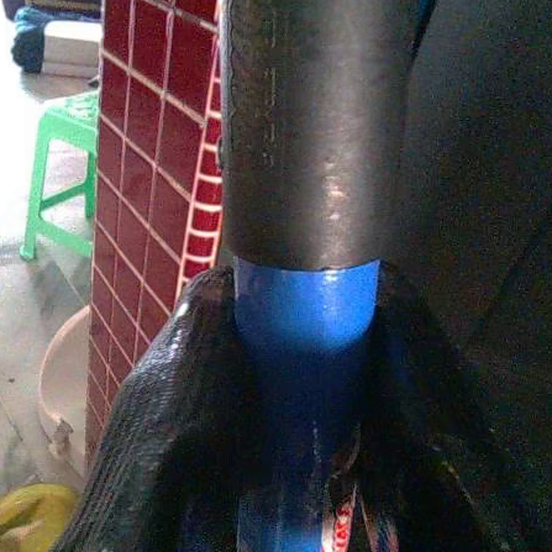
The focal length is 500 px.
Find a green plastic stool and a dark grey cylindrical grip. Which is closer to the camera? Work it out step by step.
Green plastic stool: pixel (67, 120), depth ~ 111.9 cm
Dark grey cylindrical grip: pixel (317, 30), depth ~ 5.7 cm
Comparison: 5.7 < 111.9
Answer: dark grey cylindrical grip
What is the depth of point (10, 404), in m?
0.940
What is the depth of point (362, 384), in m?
0.072
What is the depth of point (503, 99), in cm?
31.4
